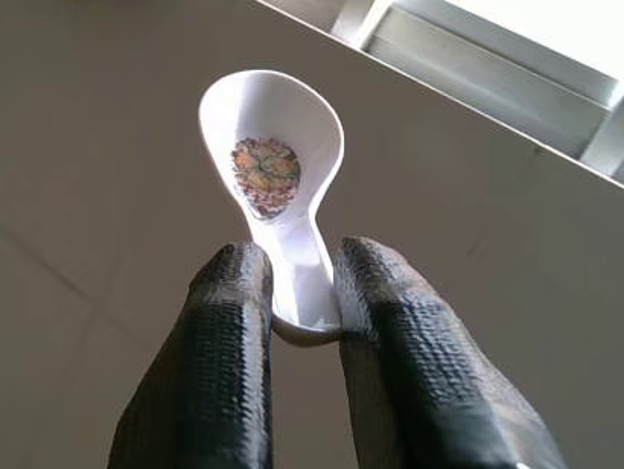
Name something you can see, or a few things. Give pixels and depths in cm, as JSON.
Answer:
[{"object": "white ceramic spoon", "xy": [277, 171], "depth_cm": 15.5}]

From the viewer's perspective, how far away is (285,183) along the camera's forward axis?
15.2cm

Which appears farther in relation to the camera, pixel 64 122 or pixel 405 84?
pixel 64 122

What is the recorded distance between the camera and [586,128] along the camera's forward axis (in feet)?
1.272

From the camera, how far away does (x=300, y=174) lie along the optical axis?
0.511 ft

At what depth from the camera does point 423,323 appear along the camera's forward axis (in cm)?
6.9

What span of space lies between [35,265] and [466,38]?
346 mm

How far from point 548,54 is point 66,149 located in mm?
327

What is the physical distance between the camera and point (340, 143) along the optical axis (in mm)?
162

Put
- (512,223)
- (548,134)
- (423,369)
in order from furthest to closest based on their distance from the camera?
(548,134), (512,223), (423,369)

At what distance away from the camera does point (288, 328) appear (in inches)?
3.87

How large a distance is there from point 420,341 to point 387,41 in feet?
1.246

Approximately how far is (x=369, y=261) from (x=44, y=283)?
0.416m

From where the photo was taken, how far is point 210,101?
15.9 cm

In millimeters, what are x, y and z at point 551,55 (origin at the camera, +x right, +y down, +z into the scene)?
(148, -111, 395)

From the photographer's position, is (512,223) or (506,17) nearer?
(512,223)

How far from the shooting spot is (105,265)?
0.423 m

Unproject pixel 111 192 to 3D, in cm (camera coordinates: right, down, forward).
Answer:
(-13.8, -2.9, 41.3)
